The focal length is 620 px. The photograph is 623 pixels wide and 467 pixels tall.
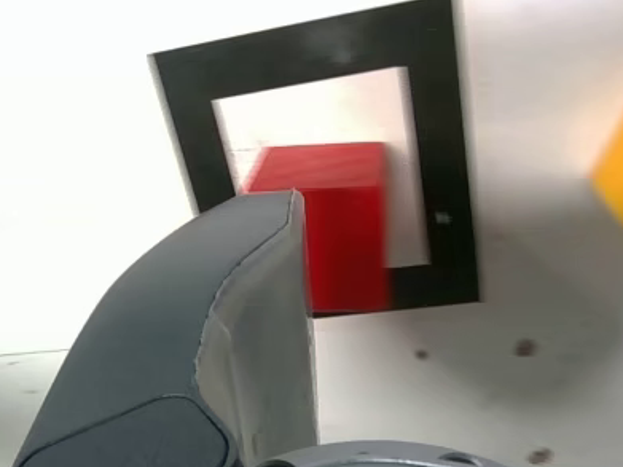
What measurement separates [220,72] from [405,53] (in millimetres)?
59

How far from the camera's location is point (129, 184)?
0.22m

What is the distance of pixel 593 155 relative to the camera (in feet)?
0.66

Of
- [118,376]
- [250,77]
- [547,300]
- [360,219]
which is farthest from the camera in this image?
[547,300]

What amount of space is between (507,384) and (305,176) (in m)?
0.12

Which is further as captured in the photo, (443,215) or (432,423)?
(432,423)

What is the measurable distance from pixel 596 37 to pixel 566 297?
3.50 inches

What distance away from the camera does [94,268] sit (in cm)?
24.1

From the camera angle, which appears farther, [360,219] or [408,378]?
[408,378]

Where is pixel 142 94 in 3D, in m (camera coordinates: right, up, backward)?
(-0.057, 0.047, -0.209)

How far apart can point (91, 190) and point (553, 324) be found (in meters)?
0.18

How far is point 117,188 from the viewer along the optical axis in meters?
0.23

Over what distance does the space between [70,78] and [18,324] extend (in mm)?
112

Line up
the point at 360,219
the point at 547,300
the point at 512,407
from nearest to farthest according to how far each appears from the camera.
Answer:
the point at 360,219
the point at 547,300
the point at 512,407

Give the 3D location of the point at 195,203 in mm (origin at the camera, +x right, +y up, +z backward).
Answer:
(-42, 11, -224)

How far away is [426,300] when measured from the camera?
0.756 feet

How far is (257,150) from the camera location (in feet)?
0.70

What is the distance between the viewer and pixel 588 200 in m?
0.21

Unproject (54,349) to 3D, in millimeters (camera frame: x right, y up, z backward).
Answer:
(-110, -50, -262)

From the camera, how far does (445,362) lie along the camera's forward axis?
9.50 inches

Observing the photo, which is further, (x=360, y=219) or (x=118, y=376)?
(x=360, y=219)

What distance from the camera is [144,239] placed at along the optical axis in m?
0.23
